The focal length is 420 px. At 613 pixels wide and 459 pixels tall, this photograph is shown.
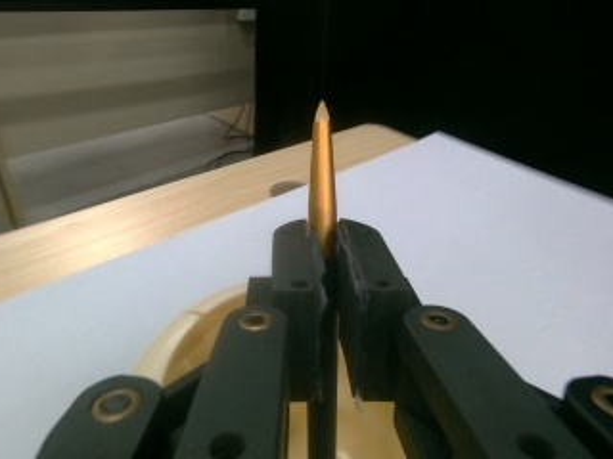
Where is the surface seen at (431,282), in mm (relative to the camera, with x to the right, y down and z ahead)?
(90, 38, 303)

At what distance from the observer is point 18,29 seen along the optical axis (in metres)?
1.066

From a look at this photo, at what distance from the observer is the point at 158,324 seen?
237 millimetres

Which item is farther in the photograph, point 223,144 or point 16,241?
point 223,144

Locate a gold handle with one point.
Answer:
(322, 176)

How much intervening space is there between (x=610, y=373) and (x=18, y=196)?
1491 millimetres

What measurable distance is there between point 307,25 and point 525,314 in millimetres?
1215

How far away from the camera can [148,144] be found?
175.8 centimetres

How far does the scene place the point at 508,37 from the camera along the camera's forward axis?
0.954m

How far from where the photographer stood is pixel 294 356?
81 millimetres

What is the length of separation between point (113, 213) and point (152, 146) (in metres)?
1.536

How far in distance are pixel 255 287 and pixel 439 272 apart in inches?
9.90

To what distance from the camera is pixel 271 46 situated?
126.2cm

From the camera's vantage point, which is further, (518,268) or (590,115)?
(590,115)

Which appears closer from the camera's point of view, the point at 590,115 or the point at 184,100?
the point at 590,115

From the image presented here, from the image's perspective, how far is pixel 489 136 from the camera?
1044 millimetres

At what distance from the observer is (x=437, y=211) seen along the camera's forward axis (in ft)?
1.279

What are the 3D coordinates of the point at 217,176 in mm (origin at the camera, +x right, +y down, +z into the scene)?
(-94, -55, 432)
